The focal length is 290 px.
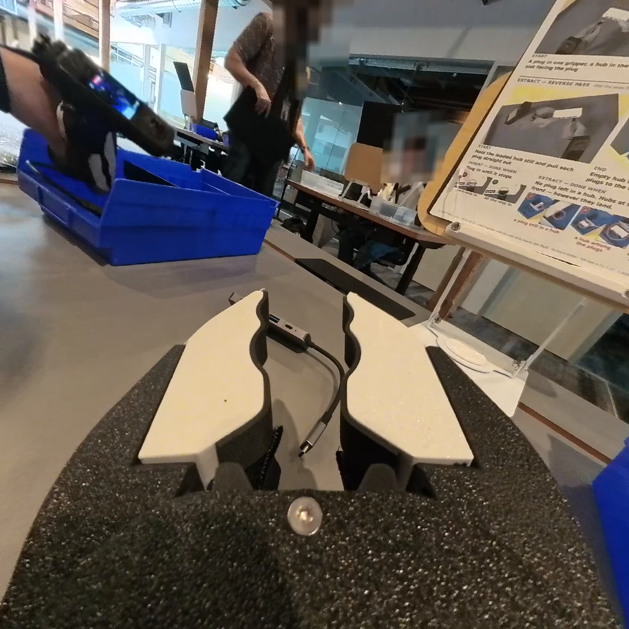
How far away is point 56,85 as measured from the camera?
0.933 ft

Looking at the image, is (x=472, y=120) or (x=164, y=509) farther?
(x=472, y=120)

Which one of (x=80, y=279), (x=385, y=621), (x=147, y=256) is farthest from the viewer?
(x=147, y=256)

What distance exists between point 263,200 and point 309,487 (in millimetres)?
424

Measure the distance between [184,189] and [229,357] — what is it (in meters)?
0.336

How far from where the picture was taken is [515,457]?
0.062 metres

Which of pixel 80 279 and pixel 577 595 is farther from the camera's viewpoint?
pixel 80 279

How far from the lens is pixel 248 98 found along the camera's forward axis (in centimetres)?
177.2

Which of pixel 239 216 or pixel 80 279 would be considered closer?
pixel 80 279

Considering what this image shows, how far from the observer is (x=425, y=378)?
0.267ft

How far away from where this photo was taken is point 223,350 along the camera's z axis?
8.9 cm

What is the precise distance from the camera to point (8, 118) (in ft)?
1.928

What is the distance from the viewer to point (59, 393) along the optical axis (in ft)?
0.588

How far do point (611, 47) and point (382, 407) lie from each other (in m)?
0.542

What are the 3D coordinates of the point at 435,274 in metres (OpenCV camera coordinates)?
(1.566, -0.520, 3.804)

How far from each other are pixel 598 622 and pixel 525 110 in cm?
51.5

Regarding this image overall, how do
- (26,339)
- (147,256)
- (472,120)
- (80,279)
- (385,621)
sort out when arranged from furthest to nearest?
(472,120) → (147,256) → (80,279) → (26,339) → (385,621)

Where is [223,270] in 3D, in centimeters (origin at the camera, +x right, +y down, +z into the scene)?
(-13.9, -6.6, 43.3)

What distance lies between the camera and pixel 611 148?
338mm

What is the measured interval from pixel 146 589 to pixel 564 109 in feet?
1.782

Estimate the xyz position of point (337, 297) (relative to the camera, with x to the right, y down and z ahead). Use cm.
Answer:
(3.8, -2.9, 49.3)

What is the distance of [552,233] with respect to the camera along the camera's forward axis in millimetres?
355

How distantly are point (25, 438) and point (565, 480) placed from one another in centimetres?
41.8
